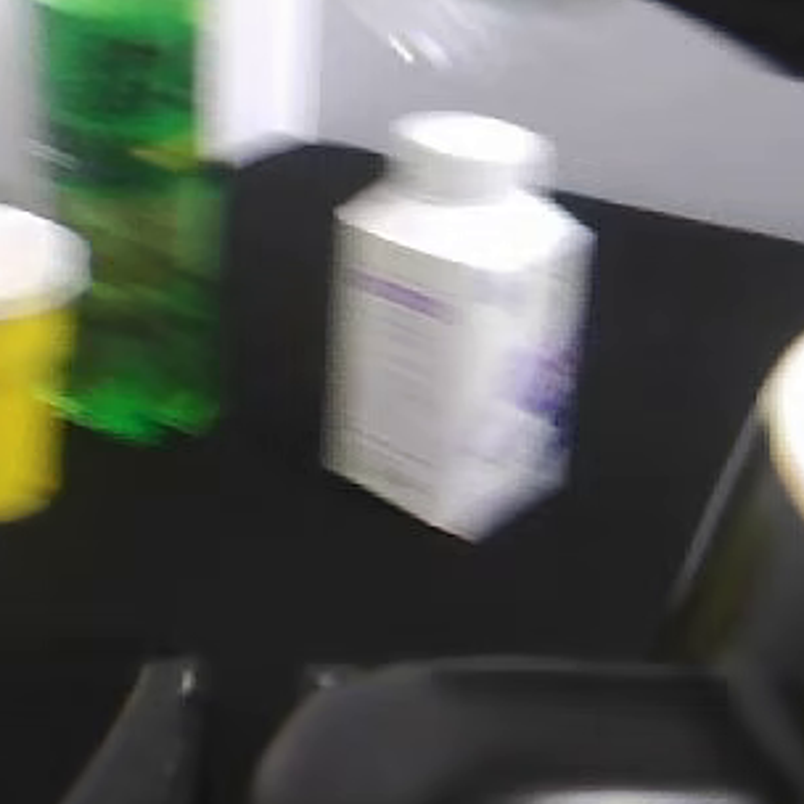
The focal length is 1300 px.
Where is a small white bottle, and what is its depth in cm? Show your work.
Position in the image: (464, 268)
Endpoints: (431, 521), (476, 118)
Size in pixels = √((476 − 431)² + (521 − 118)²) = 406 px
Actual size ≈ 12.6 cm
Depth = focal length × actual size ÷ size in pixels = 1300 × 12.6 ÷ 406 = 40.3 cm
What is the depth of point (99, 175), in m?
0.414
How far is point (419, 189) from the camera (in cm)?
39.2
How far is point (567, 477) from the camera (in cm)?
44.9
